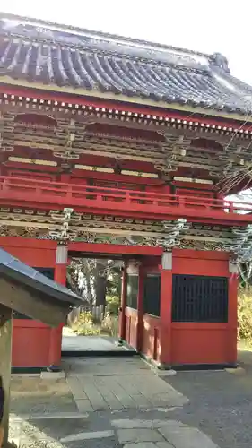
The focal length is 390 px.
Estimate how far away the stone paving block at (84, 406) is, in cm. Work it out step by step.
Endpoints: (75, 401), (93, 410)
Actual span ≈ 38.0 cm
Apparent span = √((93 − 75)² + (410 − 401)²) = 20 px
Depth = focal length × actual span / apparent span = 390 × 38.0 / 20 = 741.0 cm
